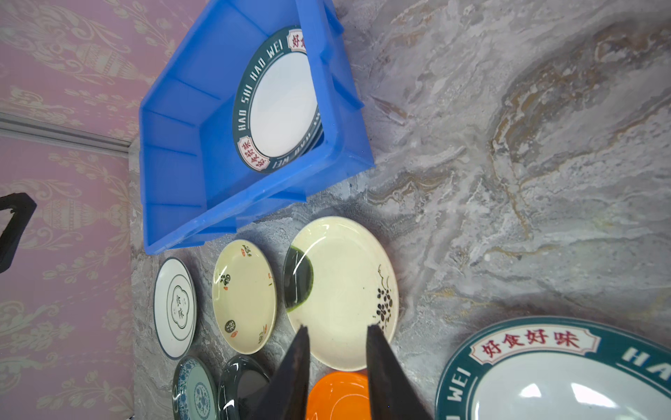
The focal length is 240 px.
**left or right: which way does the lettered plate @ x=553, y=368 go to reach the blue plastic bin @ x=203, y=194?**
Left.

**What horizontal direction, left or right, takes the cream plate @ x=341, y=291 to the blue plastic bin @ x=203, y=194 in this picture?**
Left.

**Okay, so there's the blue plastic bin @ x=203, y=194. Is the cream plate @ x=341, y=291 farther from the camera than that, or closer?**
Closer.

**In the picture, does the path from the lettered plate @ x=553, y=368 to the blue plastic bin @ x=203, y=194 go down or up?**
Up.

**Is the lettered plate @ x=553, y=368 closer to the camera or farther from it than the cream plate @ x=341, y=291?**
Closer.

